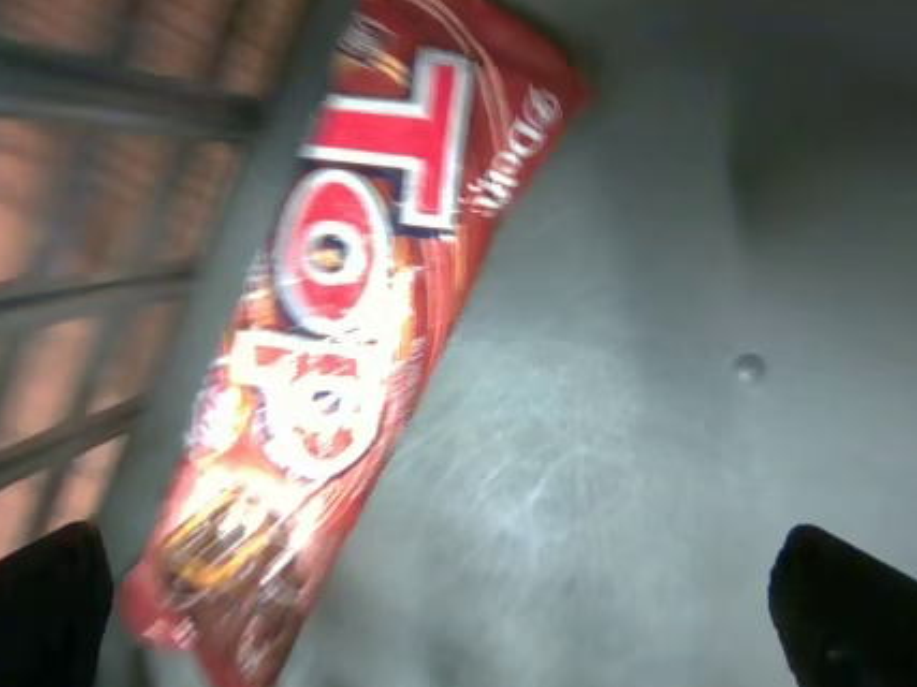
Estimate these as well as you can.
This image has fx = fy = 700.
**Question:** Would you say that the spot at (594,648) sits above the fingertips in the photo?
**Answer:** No.

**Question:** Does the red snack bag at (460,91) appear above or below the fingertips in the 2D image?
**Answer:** Above.

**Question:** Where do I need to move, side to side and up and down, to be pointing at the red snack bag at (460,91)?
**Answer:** 0.6 cm to the right, 5.2 cm up.

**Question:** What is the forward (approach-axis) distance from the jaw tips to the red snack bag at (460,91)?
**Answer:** Roughly 6.8 cm.

